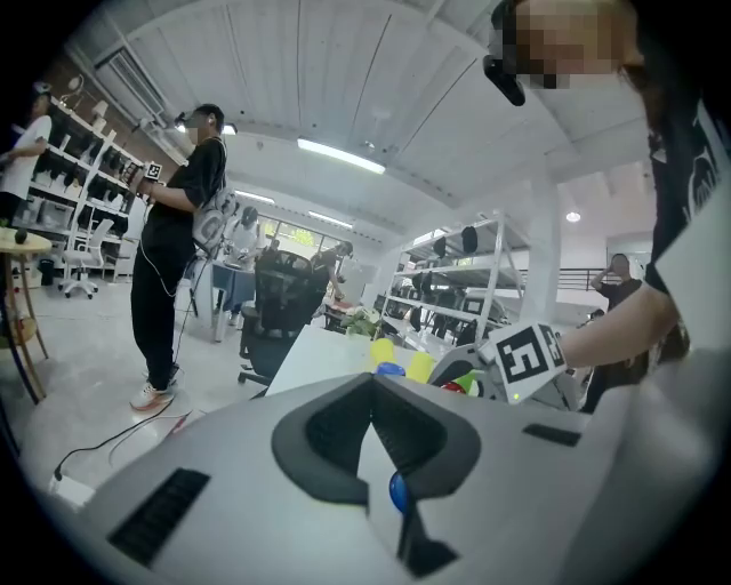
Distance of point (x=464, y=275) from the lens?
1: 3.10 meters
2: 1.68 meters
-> 2
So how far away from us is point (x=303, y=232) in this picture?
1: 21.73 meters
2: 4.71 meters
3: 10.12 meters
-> 2
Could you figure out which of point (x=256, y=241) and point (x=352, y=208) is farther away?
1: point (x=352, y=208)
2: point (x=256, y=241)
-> 1
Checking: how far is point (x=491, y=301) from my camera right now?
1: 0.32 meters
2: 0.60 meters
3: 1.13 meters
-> 3
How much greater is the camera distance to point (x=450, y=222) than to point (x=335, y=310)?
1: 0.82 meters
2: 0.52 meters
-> 1
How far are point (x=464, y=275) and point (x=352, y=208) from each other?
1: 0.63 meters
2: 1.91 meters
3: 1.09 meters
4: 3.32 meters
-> 4
